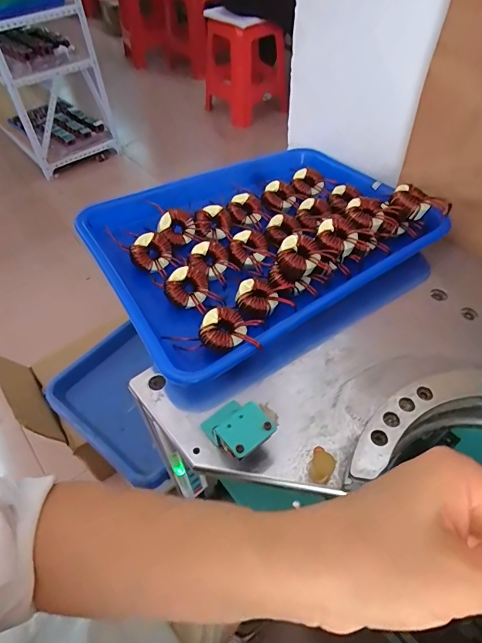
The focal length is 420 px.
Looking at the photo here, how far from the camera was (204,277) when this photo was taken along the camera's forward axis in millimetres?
399

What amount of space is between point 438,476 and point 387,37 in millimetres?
548

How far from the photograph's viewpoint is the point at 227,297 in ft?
1.34

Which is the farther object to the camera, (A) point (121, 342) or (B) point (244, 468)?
(A) point (121, 342)

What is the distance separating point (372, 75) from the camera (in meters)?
0.56

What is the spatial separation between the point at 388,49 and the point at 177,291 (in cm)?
43.2

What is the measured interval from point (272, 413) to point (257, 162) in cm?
34.0

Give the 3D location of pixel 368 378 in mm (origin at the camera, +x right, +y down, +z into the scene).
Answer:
(106, 48, 349)

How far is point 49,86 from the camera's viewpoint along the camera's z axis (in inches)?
81.94

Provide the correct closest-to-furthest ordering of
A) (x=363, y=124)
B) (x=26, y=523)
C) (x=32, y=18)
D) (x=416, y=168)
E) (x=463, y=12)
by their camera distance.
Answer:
(x=26, y=523), (x=463, y=12), (x=416, y=168), (x=363, y=124), (x=32, y=18)

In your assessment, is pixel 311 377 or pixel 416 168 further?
pixel 416 168

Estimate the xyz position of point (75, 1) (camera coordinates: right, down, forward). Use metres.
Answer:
(-0.758, -1.463, 1.906)

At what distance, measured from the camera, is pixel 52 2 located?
205.4 cm

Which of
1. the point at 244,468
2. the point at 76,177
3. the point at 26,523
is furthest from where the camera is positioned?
the point at 76,177

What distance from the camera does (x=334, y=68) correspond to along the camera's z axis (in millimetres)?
547

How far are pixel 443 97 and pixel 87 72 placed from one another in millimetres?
2340

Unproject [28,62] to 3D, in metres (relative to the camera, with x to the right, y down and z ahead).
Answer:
(-0.952, -1.160, 1.870)

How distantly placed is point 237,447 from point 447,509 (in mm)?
140

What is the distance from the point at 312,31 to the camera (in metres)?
0.50

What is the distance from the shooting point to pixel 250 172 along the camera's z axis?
0.53 m

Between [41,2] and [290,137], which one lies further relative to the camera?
[41,2]

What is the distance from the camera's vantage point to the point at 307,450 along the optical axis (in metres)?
0.31

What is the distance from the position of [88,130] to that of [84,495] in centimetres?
239.8
